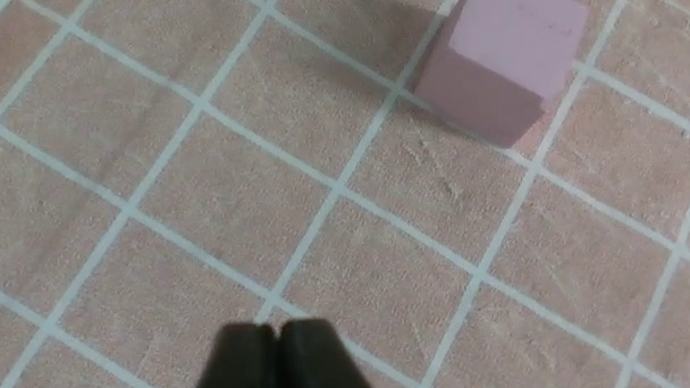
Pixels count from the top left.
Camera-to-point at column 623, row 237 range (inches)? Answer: 12.8 inches
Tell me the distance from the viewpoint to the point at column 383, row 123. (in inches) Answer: 12.7 inches
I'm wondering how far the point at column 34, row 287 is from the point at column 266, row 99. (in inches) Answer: 3.5 inches
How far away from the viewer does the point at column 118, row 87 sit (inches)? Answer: 12.1 inches
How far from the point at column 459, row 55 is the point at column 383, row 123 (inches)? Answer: 1.5 inches
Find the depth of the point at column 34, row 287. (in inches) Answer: 11.1 inches
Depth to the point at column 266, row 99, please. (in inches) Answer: 12.4 inches
